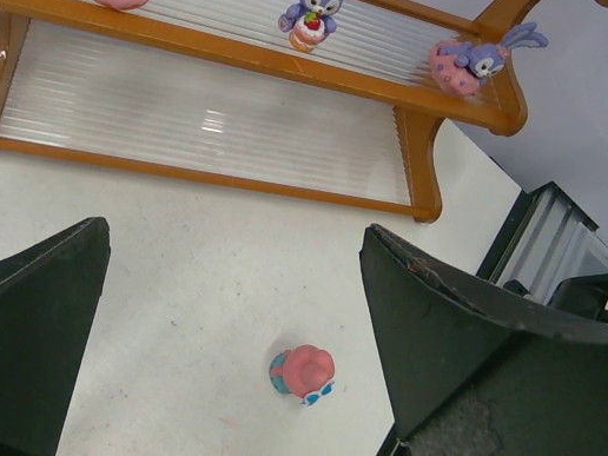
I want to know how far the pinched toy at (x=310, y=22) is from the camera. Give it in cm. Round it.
38 centimetres
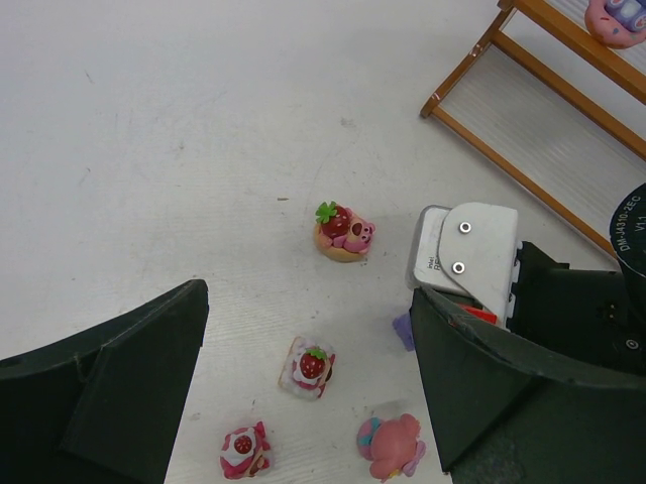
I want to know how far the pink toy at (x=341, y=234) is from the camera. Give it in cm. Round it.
39 centimetres
